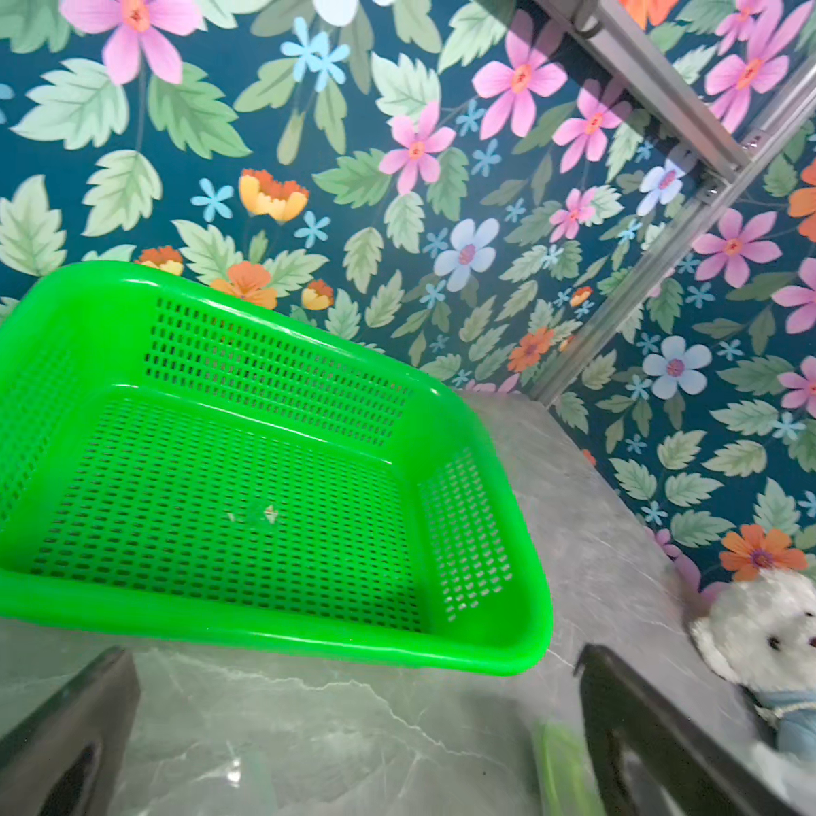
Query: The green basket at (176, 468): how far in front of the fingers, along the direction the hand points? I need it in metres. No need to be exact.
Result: 0.24
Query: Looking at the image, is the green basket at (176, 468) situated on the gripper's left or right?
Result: left
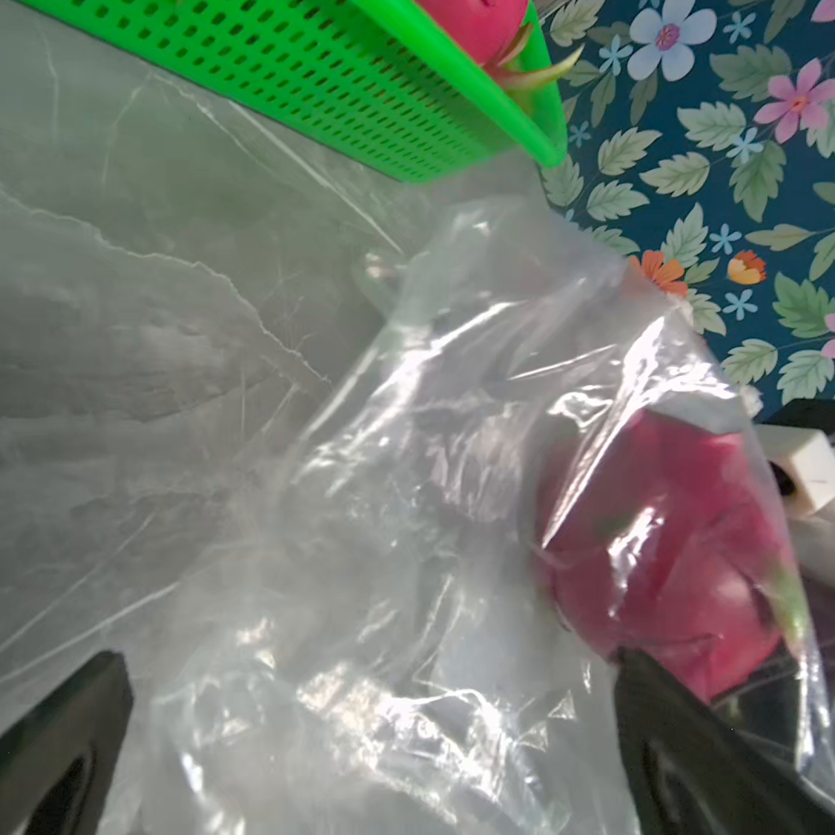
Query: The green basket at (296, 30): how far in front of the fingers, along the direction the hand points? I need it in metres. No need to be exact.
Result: 0.16
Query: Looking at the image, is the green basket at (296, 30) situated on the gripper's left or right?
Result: left
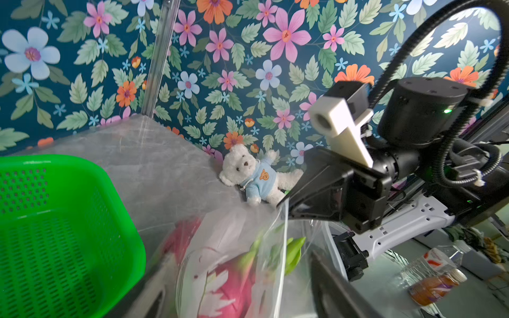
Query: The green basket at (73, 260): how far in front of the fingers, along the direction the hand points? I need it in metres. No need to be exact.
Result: 0.13
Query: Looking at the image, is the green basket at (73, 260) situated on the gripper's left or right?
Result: left
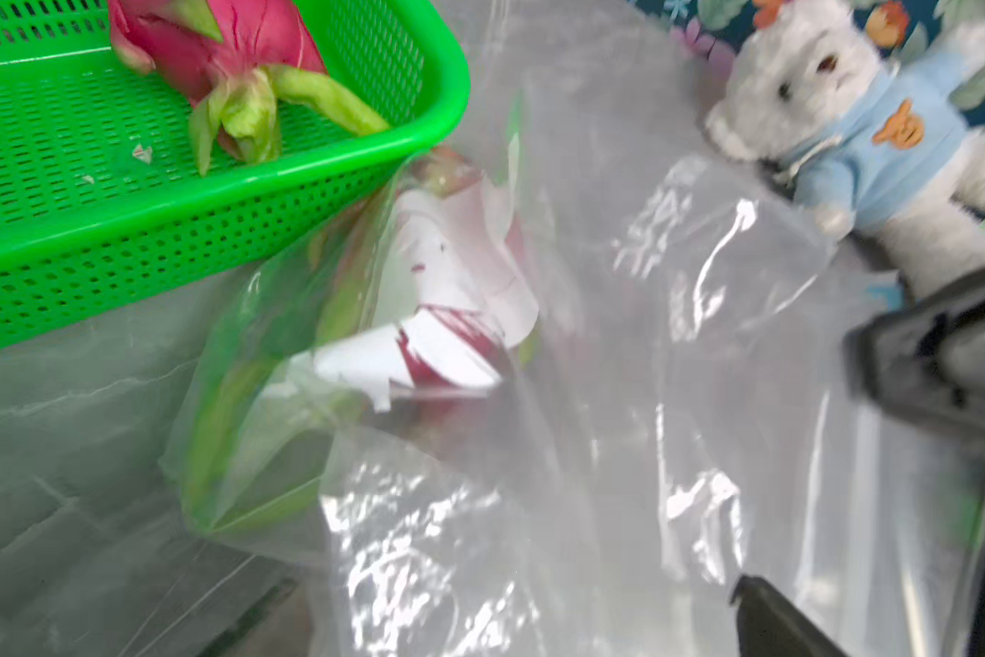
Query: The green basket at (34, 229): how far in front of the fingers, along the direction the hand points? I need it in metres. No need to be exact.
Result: 0.12
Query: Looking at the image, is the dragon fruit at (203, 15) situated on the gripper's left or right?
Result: left
